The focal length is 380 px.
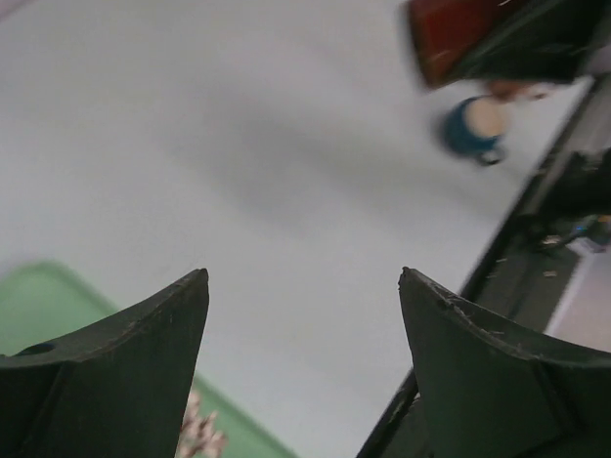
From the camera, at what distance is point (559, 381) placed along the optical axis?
55mm

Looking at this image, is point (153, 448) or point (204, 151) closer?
point (153, 448)

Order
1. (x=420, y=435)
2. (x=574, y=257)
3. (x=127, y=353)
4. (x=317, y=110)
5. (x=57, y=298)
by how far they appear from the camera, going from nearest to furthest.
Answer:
(x=127, y=353)
(x=57, y=298)
(x=420, y=435)
(x=317, y=110)
(x=574, y=257)

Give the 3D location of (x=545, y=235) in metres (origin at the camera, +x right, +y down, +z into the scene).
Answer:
(0.374, 0.011, 0.589)

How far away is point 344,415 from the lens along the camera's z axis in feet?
1.555

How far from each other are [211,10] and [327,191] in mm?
316

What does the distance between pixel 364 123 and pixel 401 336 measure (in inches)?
12.24

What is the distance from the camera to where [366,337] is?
1.646 ft

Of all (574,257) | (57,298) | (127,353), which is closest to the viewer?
(127,353)

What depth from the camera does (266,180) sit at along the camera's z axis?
518mm

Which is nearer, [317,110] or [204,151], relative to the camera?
[204,151]

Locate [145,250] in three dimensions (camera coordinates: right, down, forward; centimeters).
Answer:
(-19.6, 2.6, 46.6)

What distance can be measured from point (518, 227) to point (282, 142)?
389 mm

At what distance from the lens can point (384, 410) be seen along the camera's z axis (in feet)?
1.597

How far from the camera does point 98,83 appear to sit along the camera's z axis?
496 mm

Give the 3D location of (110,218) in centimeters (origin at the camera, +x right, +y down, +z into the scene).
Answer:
(-23.7, -1.3, 46.5)

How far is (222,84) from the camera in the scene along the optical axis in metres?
0.534

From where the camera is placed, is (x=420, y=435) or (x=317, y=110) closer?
(x=420, y=435)

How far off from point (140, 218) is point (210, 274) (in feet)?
0.366

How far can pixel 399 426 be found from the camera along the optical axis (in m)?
0.483

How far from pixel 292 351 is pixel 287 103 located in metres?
0.342

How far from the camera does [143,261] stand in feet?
1.516

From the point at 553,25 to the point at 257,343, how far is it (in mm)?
415
